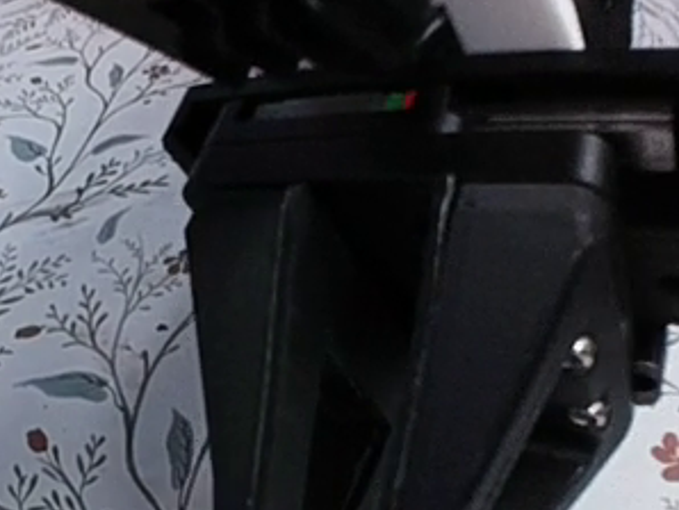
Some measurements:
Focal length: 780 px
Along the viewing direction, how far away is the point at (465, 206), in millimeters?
102 mm.

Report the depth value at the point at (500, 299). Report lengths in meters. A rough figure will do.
0.10 m.

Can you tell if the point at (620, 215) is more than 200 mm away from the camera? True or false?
False.

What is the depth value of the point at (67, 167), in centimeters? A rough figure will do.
33 cm.

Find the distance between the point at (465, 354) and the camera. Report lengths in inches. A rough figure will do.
4 in.

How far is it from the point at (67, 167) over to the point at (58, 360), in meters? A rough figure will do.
0.12 m.

